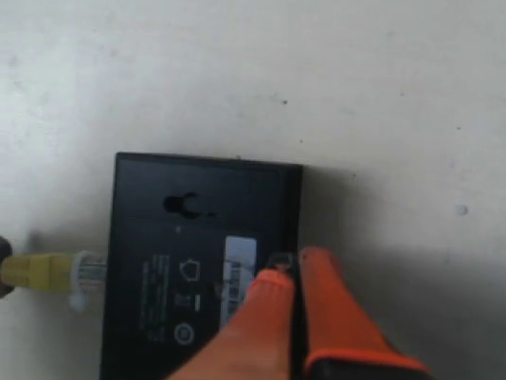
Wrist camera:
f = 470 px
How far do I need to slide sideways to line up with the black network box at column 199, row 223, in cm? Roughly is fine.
3 cm left
